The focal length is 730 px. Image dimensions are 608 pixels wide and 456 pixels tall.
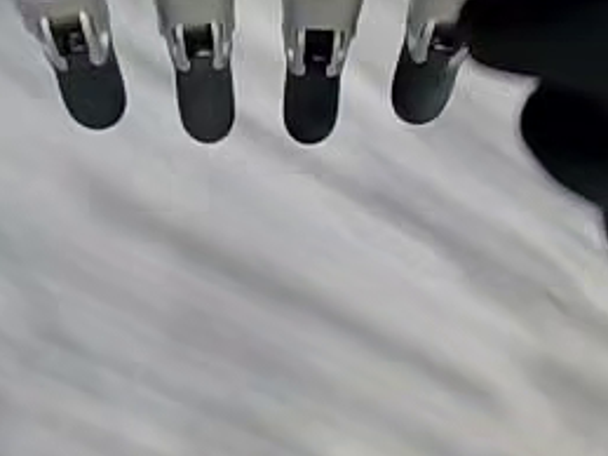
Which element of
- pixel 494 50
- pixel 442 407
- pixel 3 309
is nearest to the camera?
pixel 494 50

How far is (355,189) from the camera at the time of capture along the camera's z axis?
614mm

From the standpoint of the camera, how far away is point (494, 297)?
0.658m

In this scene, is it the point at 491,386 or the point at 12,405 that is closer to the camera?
the point at 12,405

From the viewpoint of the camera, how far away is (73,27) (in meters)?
0.143

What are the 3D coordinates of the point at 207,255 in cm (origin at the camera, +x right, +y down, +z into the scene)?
(-7.6, 2.2, 58.1)

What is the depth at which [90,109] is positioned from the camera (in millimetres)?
177

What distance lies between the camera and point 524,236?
2.178 ft

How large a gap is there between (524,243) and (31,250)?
418mm

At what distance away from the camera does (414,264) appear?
24.91 inches

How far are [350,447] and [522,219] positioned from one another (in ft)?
0.832

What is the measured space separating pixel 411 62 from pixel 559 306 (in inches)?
22.25

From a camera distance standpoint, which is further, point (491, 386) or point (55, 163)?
point (491, 386)

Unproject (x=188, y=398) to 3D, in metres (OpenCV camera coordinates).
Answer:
(-0.093, 0.138, 0.582)

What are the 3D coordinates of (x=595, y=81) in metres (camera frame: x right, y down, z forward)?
(0.025, -0.012, 0.064)

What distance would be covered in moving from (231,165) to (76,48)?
43.4 centimetres

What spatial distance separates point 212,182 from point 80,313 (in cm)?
14.3

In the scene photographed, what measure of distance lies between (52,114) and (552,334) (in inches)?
18.58

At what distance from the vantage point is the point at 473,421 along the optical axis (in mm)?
659

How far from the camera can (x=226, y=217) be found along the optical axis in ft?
1.918

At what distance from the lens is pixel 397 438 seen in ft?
2.093

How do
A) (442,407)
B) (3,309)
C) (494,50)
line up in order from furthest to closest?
(442,407) > (3,309) > (494,50)
